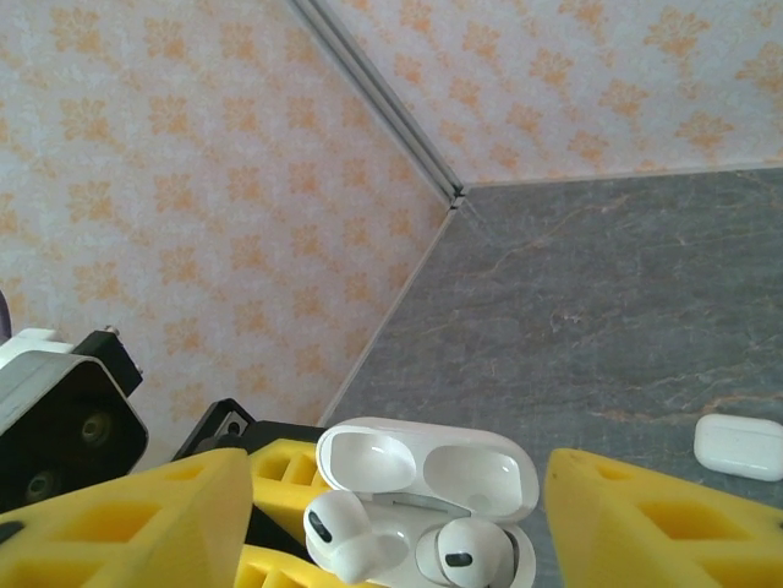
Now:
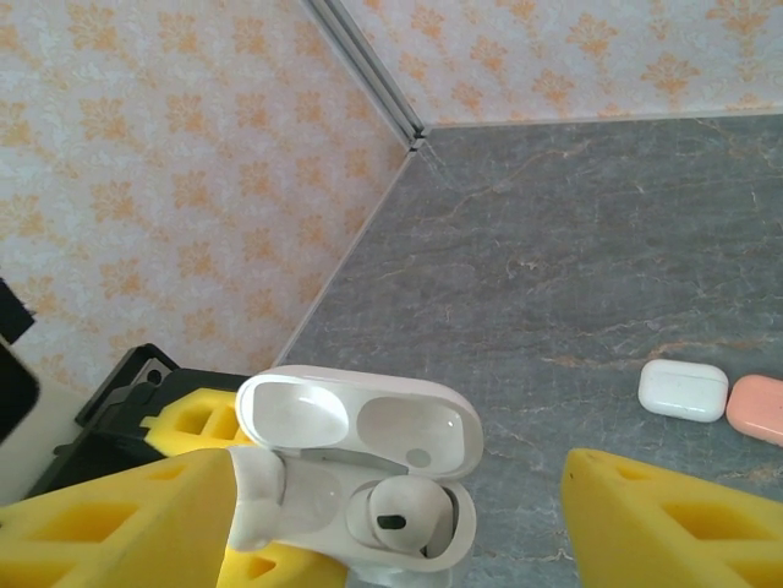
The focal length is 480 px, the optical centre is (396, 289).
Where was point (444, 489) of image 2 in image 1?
[505, 532]
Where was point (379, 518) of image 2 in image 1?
[447, 557]
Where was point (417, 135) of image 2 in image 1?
[457, 194]
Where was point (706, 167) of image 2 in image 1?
[749, 218]
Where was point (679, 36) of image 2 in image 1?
[710, 95]
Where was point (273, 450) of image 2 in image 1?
[353, 494]
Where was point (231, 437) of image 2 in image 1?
[309, 483]
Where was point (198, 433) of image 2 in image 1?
[279, 479]
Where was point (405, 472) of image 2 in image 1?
[468, 515]
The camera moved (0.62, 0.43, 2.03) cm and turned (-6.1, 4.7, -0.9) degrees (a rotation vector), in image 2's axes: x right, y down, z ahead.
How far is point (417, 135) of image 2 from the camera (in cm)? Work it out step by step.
Match in image 1: (457, 194)
Lens distortion: small
Corrected for the turn = (457, 194) rotated by (6.1, -4.7, 0.9) degrees = (420, 141)
Parallax in y = 141 - 135 = 6 px, too small to triangulate
Estimated depth ~ 85.0 cm
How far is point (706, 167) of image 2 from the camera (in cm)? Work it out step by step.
Match in image 1: (749, 218)
Lens distortion: small
Corrected for the turn = (749, 218) rotated by (6.1, -4.7, 0.9) degrees = (699, 175)
Parallax in y = 175 - 167 = 8 px, too small to triangulate
Estimated depth ~ 47.6 cm
